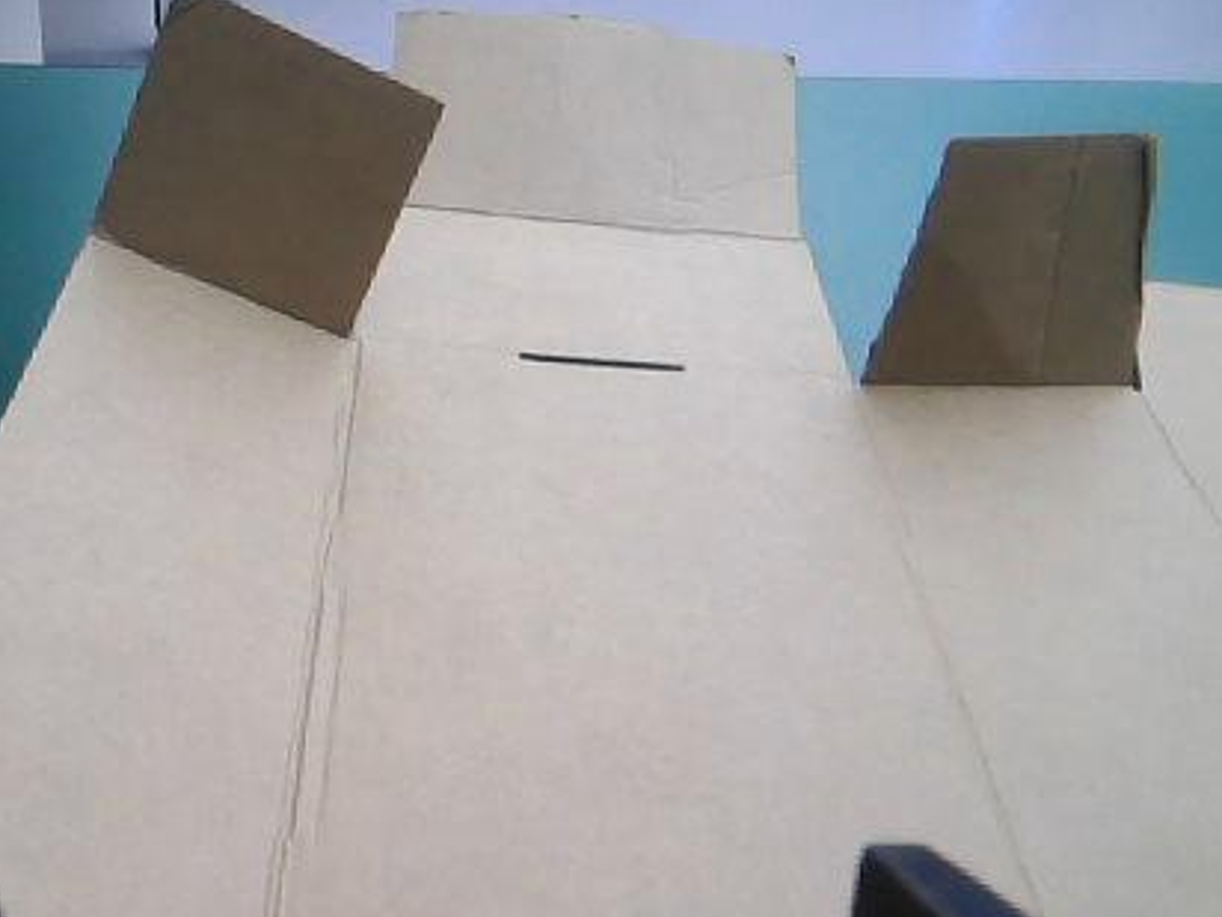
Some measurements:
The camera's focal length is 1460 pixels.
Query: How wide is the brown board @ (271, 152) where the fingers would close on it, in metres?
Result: About 0.096m.
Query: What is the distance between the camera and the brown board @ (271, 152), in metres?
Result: Looks like 0.506m.
